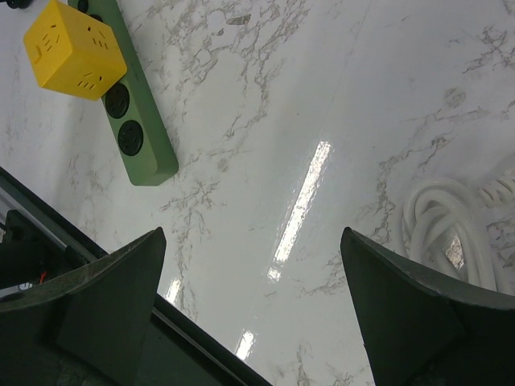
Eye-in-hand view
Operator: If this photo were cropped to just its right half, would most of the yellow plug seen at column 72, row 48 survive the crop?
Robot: No
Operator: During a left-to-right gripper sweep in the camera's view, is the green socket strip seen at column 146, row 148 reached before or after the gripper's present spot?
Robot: Before
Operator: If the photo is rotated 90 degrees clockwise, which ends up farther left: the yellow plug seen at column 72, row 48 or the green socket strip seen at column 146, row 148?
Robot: The green socket strip
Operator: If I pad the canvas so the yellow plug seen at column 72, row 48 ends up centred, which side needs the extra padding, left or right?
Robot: Left
